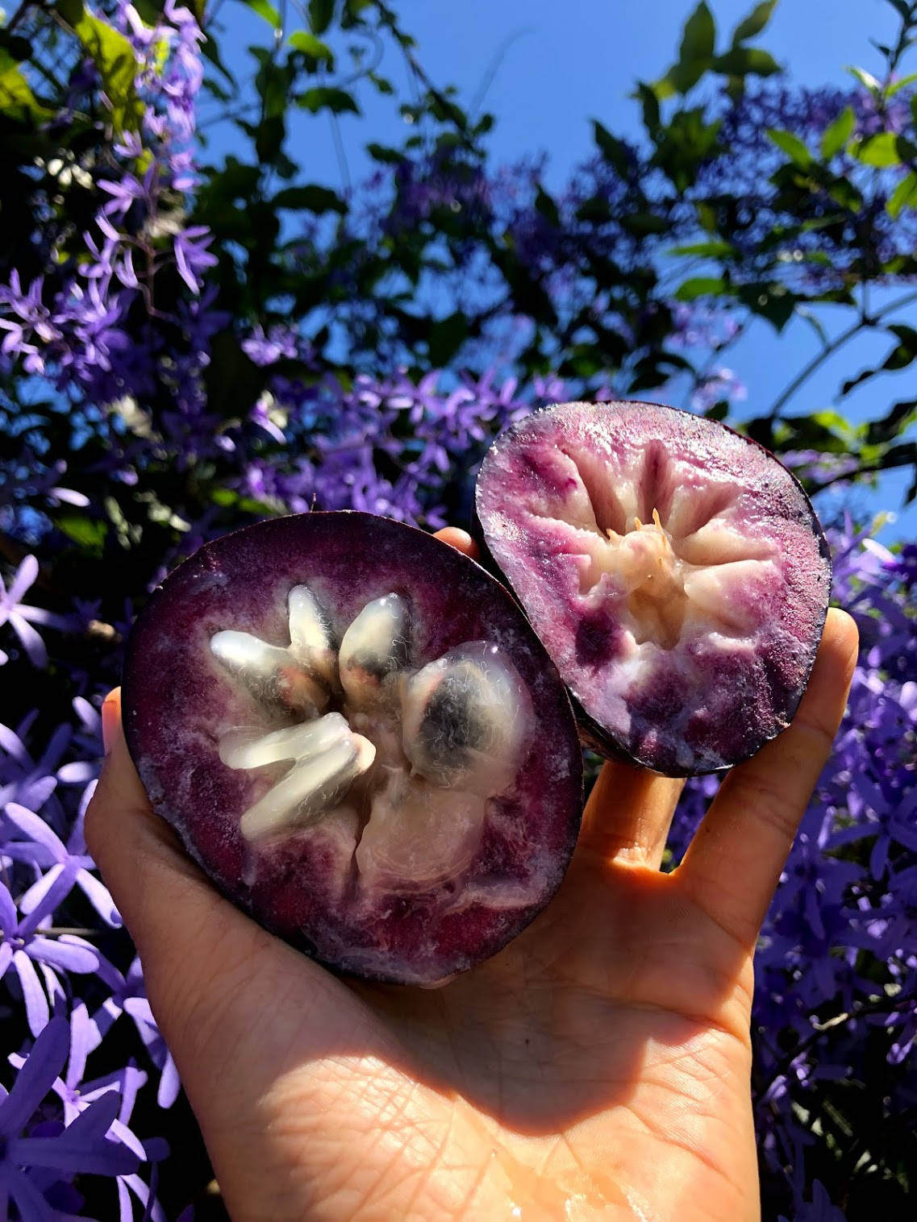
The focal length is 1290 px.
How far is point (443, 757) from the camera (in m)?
0.206
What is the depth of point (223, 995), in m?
0.199
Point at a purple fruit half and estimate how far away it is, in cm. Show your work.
Location: (358, 743)
Opposite edges: (193, 556), (520, 926)
Size in pixels = √((520 − 193)² + (926 − 556)²) = 494 px
True size ≈ 8.2 cm
Distance = focal length × true size / size in pixels = 1290 × 8.2 / 494 = 21.4 cm
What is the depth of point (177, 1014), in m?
0.201
